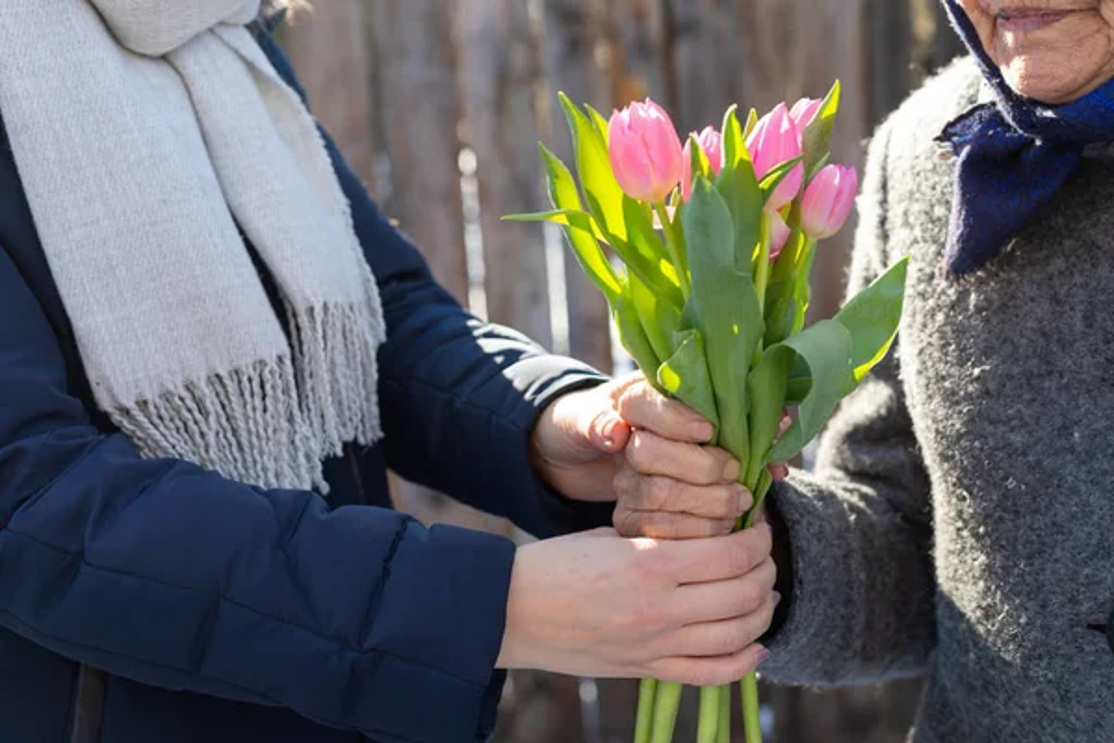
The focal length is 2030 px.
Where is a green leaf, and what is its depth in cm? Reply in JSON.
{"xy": [723, 309], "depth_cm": 121.2}
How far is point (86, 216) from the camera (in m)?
1.31
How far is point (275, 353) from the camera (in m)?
1.41
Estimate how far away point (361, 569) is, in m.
1.24
